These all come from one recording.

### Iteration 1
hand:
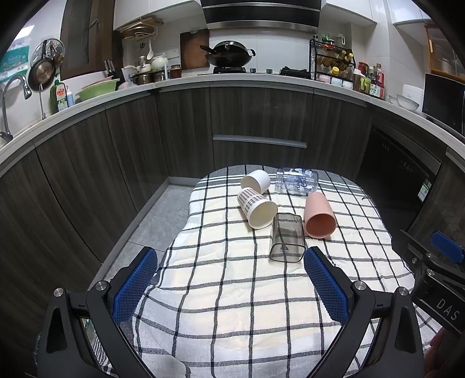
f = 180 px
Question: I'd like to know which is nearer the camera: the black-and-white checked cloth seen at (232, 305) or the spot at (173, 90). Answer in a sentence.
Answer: Of the black-and-white checked cloth seen at (232, 305) and the spot at (173, 90), nearest the camera position is the black-and-white checked cloth seen at (232, 305).

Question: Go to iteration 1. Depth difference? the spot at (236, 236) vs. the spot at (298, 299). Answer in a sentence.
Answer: From the viewpoint, the spot at (236, 236) is farther than the spot at (298, 299) by approximately 5.0 inches.

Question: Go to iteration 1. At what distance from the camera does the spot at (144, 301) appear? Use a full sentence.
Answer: The camera's distance to the spot at (144, 301) comes out to 9.9 inches.


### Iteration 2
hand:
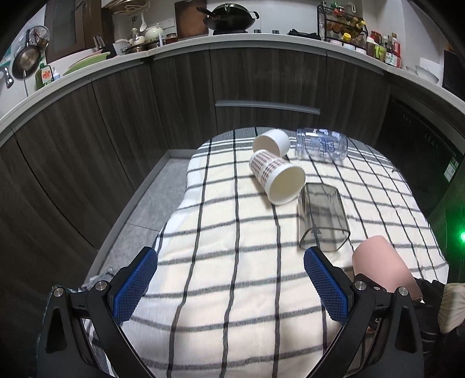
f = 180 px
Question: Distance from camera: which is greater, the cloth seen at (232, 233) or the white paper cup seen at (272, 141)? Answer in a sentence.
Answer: Between the white paper cup seen at (272, 141) and the cloth seen at (232, 233), the one that lies farther from the camera is the white paper cup.

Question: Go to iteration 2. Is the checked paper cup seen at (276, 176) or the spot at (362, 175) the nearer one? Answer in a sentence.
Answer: Of the checked paper cup seen at (276, 176) and the spot at (362, 175), the one in front from the camera's view is the checked paper cup seen at (276, 176).


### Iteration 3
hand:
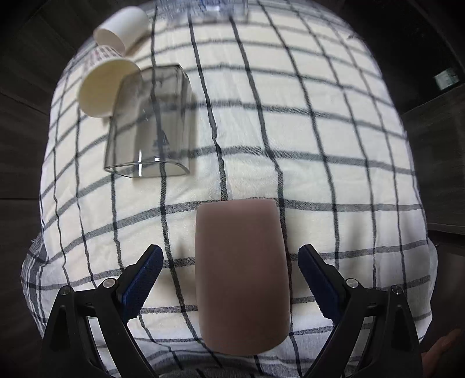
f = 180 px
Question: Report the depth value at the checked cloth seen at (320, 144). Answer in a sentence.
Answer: Along the camera's viewing axis, the checked cloth seen at (320, 144) is 6.5 inches out.

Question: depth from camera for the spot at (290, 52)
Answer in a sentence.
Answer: Relative to the camera, the spot at (290, 52) sits at a depth of 6.6 inches.

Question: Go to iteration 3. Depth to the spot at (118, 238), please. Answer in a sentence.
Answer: Relative to the camera, the spot at (118, 238) sits at a depth of 6.5 inches.

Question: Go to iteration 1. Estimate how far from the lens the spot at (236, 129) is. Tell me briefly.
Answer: The scene depth at the spot at (236, 129) is 41.4 inches.

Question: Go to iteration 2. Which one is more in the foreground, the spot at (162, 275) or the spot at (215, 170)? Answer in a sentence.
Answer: Of the spot at (162, 275) and the spot at (215, 170), the lower depth value goes to the spot at (162, 275).

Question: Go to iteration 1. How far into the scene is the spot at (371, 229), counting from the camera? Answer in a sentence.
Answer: In camera coordinates, the spot at (371, 229) has a depth of 15.1 inches.

